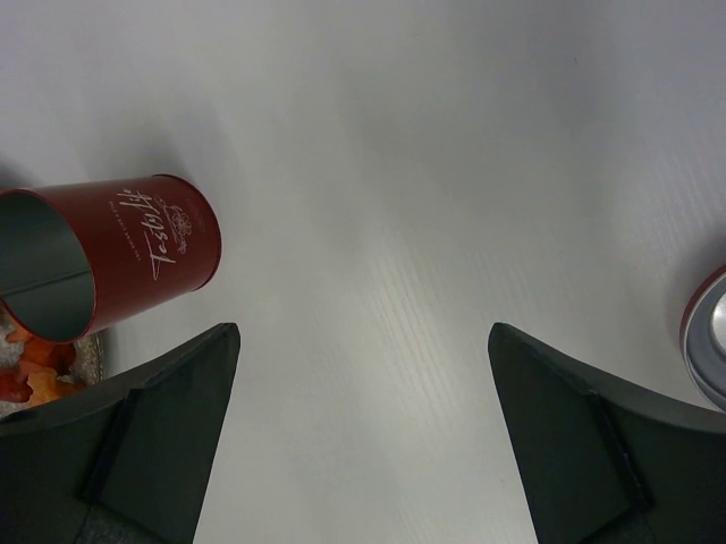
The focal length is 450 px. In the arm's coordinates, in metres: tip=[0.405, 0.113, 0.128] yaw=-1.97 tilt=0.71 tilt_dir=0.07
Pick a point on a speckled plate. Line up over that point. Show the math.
Speckled plate: at (86, 368)
Where the gripper would land: (439, 263)
Gap right in the image: about -0.299 m
Gap up in the image: about -0.111 m
Image right, in the arm's axes = (cos(yaw), sin(yaw)) = (cos(-1.97), sin(-1.97)) = (-0.389, -0.921)
Image up, in the arm's axes = (-sin(yaw), cos(yaw)) = (0.921, -0.389)
Move = gap right * image right + gap up * image up = -0.299 * (-0.389, -0.921) + (-0.111) * (0.921, -0.389) = (0.014, 0.319) m
Goal = tip + move = (0.405, 0.113) + (0.014, 0.319) = (0.419, 0.432) m
Distance to move = sqrt(0.014^2 + 0.319^2) = 0.319 m
Lined up before moving (within 0.02 m)? 0.319 >= 0.02, so no
